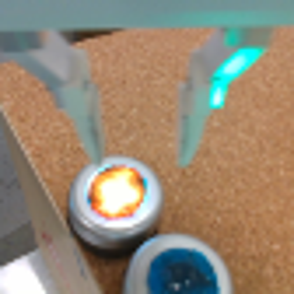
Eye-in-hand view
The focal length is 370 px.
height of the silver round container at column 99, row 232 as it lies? 4.3cm
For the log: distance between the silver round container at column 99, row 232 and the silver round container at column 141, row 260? 3.5cm
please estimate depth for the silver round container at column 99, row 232 24.3cm
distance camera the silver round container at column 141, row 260 22.8cm
